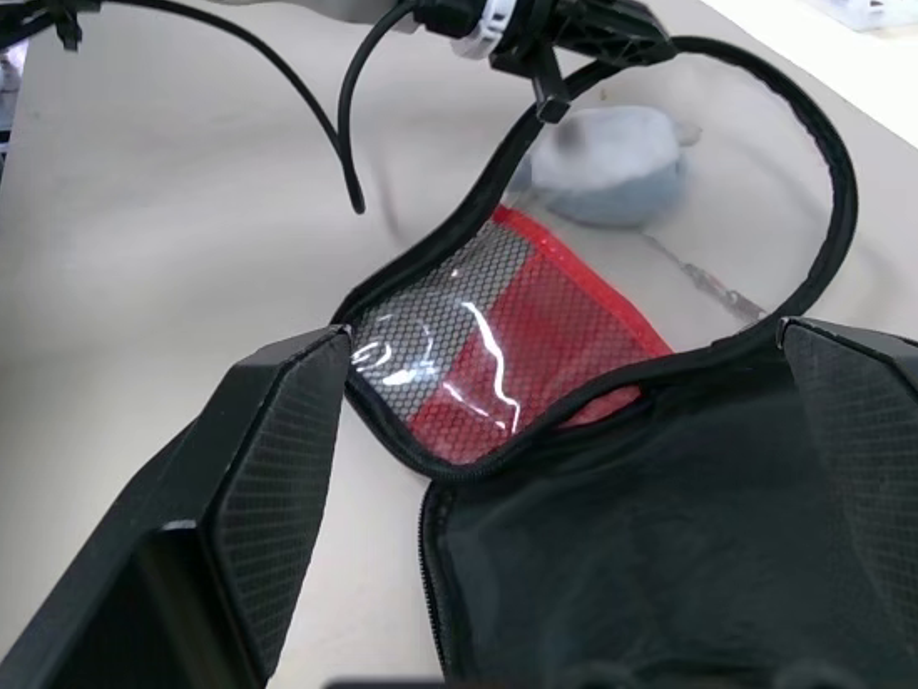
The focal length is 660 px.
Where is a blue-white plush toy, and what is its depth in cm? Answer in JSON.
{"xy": [602, 169], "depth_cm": 35.1}
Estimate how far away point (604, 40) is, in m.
0.31
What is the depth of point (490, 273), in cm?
30.9
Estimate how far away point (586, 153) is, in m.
0.35
